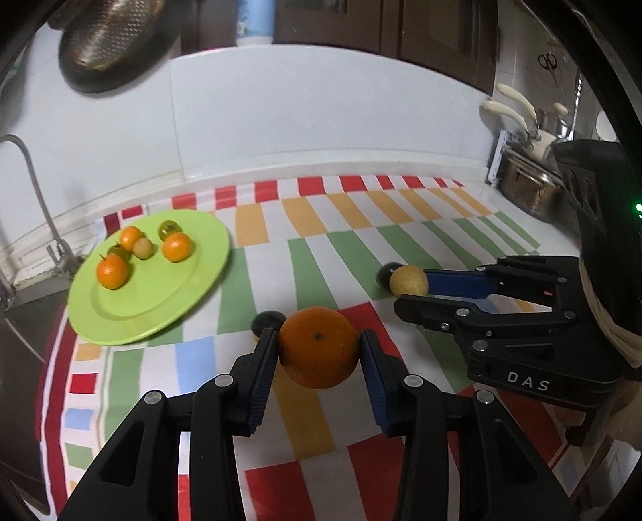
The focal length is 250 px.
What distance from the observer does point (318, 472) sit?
0.12m

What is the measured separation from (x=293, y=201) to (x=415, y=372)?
28.9cm

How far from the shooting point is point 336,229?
1.006 ft

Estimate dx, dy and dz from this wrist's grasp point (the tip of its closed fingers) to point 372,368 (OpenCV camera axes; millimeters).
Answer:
(22, 3, -41)

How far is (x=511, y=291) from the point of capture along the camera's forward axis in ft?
0.43

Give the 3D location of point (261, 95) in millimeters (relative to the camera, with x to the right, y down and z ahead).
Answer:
(-84, -262, 290)

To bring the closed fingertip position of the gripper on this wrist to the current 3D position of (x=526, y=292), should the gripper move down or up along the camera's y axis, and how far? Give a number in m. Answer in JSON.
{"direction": "up", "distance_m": 0.021}

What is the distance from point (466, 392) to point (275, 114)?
0.42 m

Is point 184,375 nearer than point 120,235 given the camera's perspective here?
Yes

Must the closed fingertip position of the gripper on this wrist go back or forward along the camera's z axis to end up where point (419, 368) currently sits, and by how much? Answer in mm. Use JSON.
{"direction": "forward", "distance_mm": 40}

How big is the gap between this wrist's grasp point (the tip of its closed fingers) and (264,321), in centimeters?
6.0

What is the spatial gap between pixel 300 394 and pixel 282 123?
1.203 ft

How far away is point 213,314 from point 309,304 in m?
0.09

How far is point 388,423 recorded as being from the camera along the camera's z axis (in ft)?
0.21

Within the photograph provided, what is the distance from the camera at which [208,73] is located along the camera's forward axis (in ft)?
0.78

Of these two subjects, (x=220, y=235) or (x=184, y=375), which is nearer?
(x=184, y=375)

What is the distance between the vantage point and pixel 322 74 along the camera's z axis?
0.29m

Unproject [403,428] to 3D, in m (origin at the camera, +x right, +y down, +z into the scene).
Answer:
(0.028, 0.050, 0.064)

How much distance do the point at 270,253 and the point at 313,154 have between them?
0.22m

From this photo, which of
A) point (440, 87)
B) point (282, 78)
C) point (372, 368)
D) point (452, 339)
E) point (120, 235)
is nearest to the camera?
point (372, 368)

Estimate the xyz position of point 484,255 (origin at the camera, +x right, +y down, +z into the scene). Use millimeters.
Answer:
(230, -23, 286)

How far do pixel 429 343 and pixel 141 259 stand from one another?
0.33m

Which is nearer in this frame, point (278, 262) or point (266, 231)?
point (278, 262)

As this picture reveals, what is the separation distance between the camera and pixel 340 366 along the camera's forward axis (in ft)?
0.35

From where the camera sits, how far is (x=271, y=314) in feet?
0.59

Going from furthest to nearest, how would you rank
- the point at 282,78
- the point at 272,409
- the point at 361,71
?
the point at 361,71 → the point at 282,78 → the point at 272,409

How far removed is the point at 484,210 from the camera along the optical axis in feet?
1.29
